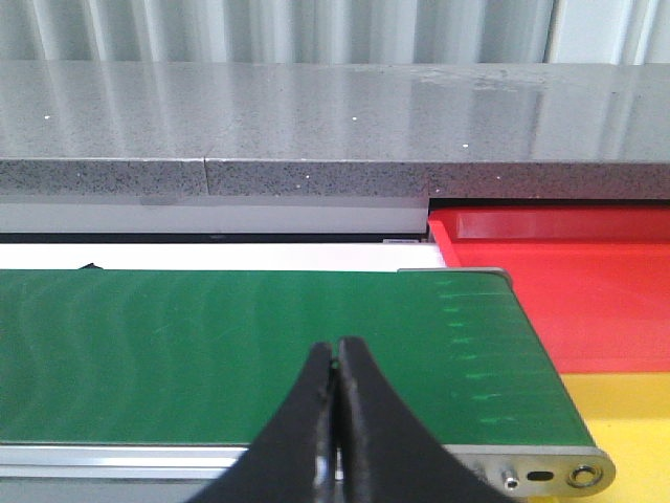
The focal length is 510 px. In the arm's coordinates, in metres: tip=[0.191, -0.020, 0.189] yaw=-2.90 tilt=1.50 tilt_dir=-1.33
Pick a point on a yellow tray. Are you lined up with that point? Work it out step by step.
Yellow tray: pixel (624, 408)
Where the gripper would land if lowered straight down: below the image
Offset right in the image ≈ 0.185 m
Offset up in the image ≈ 0.165 m
Image right, in the arm's axes = (cos(yaw), sin(yaw)) = (cos(-2.90), sin(-2.90)) = (-0.971, -0.239)
Image up, in the arm's axes = (-sin(yaw), cos(yaw)) = (0.239, -0.971)
Move = offset right * image right + offset up * image up = 0.185 * (-0.971, -0.239) + 0.165 * (0.239, -0.971) = (-0.140, -0.204) m
Goal = tip + move = (0.191, -0.020) + (-0.140, -0.204) = (0.051, -0.224) m
Length of the move = sqrt((-0.140)^2 + (-0.204)^2) = 0.247 m
Lined up (within 0.02 m)? 0.247 >= 0.02, so no
